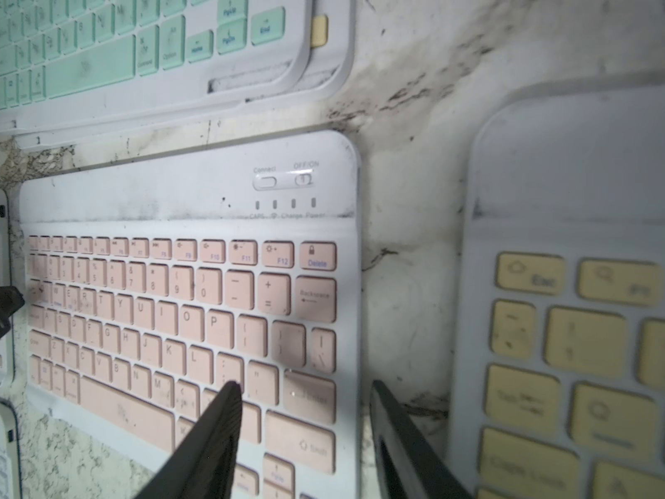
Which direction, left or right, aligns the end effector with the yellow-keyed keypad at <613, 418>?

Right

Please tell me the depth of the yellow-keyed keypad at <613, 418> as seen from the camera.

About 0.069 metres

